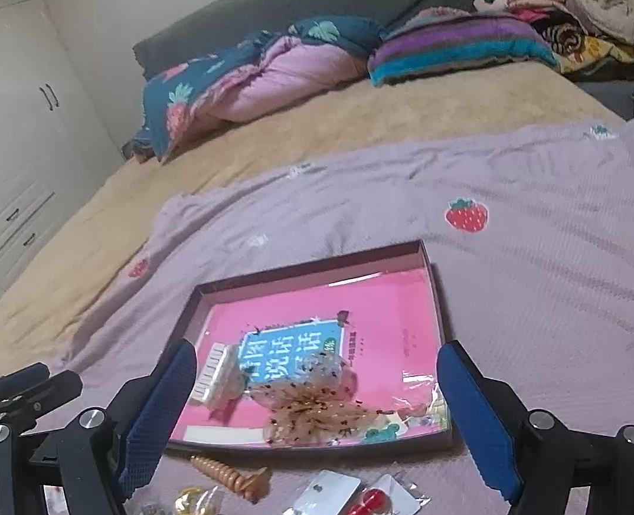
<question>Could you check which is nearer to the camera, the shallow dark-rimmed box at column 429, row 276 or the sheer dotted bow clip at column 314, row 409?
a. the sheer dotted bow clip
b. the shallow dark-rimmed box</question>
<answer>a</answer>
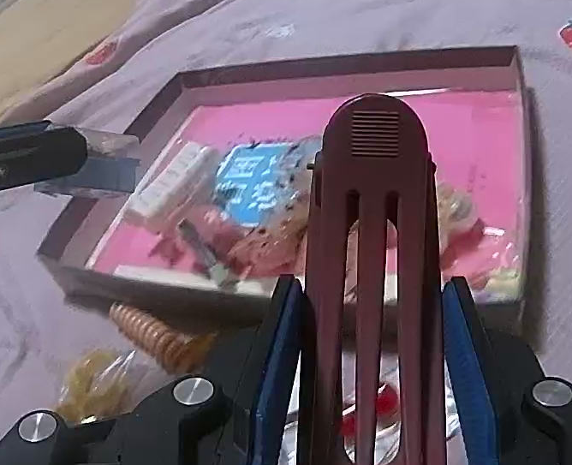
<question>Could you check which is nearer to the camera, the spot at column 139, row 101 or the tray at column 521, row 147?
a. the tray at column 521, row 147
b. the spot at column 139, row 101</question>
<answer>a</answer>
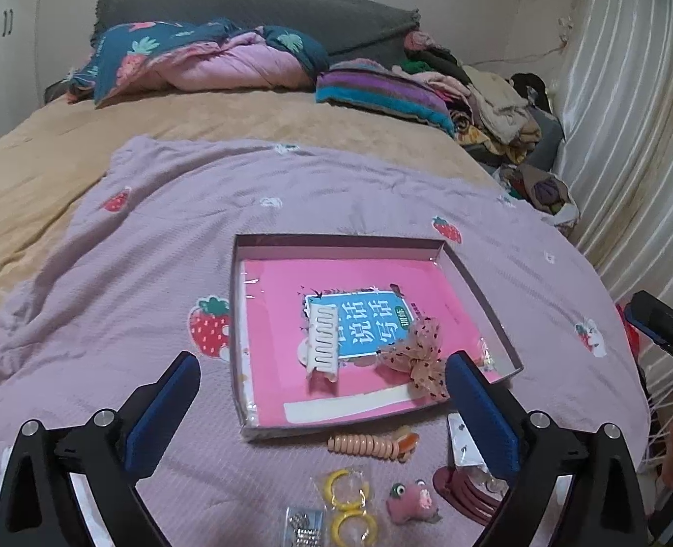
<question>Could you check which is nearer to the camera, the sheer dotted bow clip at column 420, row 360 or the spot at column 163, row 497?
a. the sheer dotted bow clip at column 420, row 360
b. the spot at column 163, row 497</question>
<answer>b</answer>
